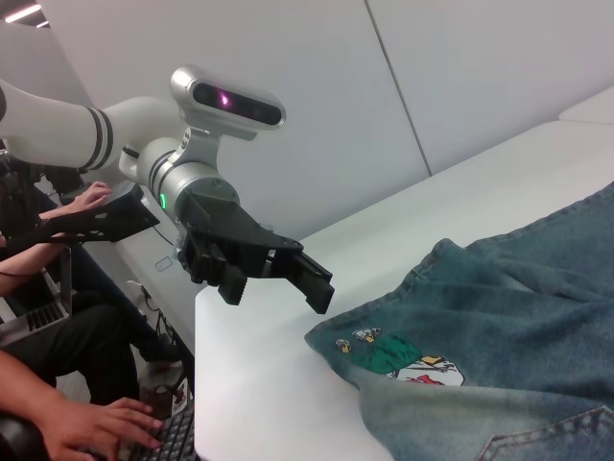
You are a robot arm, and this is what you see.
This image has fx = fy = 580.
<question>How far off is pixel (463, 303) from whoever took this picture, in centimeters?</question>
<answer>48.9 cm</answer>
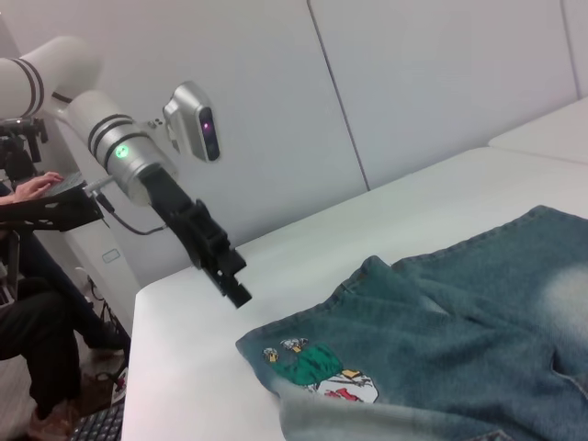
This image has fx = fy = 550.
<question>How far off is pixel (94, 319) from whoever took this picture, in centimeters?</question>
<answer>219.8 cm</answer>
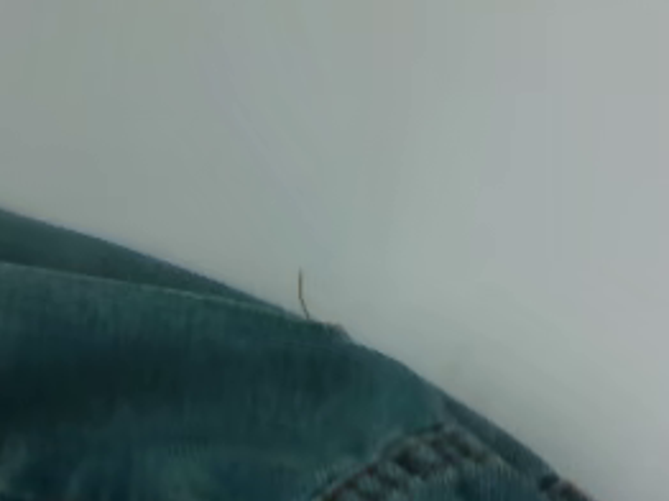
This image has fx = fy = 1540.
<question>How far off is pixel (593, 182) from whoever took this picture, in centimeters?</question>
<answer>31.6 cm</answer>
